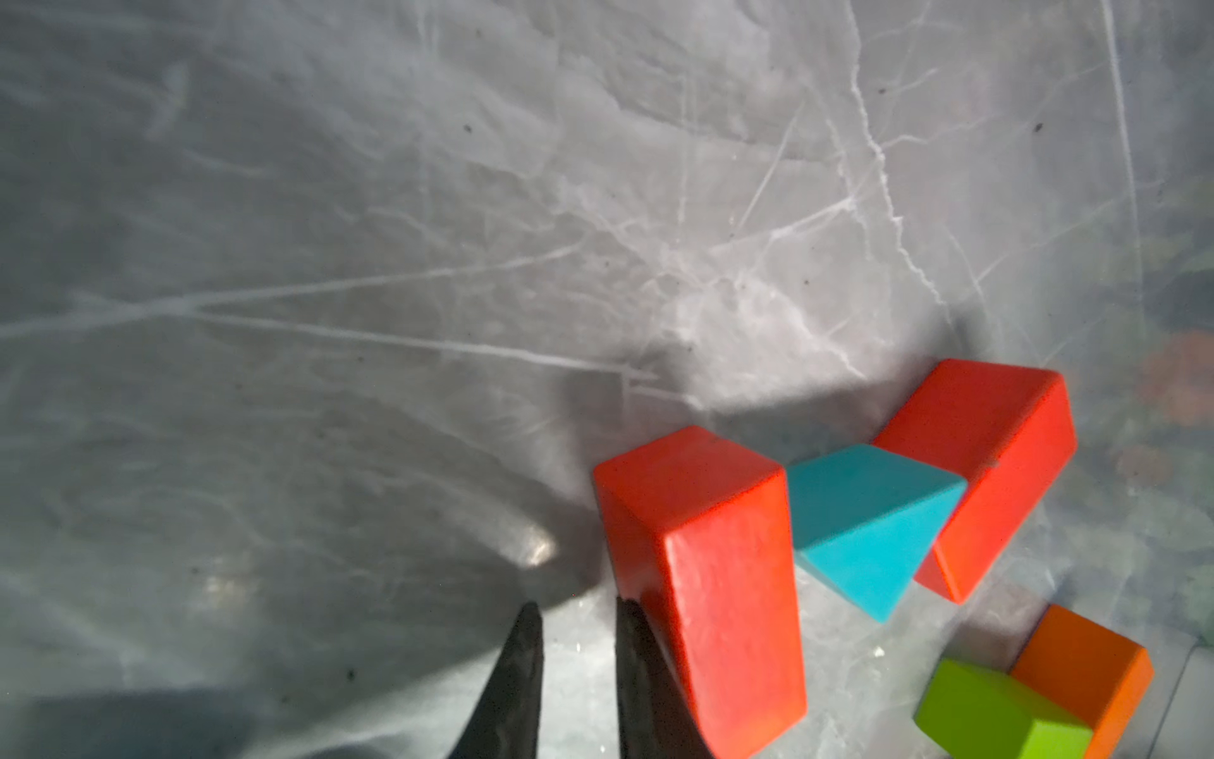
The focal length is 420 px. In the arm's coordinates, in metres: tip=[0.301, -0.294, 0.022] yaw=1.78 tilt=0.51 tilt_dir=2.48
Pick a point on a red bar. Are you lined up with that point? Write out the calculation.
Red bar: pixel (710, 592)
Where the gripper would land: (579, 598)
Offset right in the image ≈ 0.012 m
Offset up in the image ≈ 0.019 m
Image right, in the arm's axes = (cos(yaw), sin(yaw)) = (cos(1.78), sin(1.78)) = (-0.208, 0.978)
Image up, in the arm's axes = (-sin(yaw), cos(yaw)) = (-0.978, -0.208)
Move = offset right × image right + offset up × image up = 0.012 × (-0.208, 0.978) + 0.019 × (-0.978, -0.208) = (-0.021, 0.008) m
Goal = tip + move = (0.301, -0.294) + (-0.021, 0.008) = (0.280, -0.286) m
Length of the move = √((-0.021)² + 0.008²) = 0.022 m
Lined up (within 0.02 m)? 0.022 ≥ 0.02, so no
